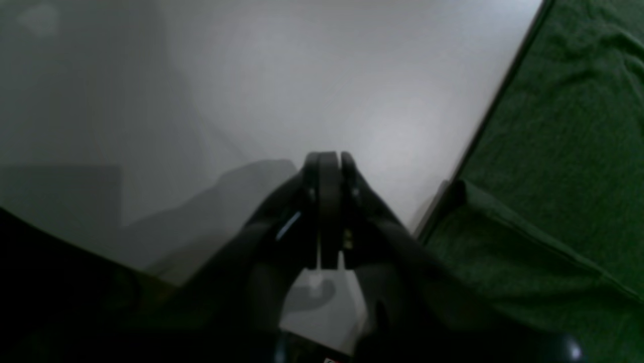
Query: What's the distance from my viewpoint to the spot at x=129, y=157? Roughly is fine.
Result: The depth is 12 centimeters.
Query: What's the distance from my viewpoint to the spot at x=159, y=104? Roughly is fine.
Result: The depth is 13 centimeters.
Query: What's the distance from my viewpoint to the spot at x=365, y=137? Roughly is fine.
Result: The depth is 15 centimeters.
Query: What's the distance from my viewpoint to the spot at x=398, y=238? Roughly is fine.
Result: The depth is 7 centimeters.
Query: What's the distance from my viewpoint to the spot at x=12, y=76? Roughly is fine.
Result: The depth is 11 centimeters.
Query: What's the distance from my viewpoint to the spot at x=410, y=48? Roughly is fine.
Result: The depth is 15 centimeters.
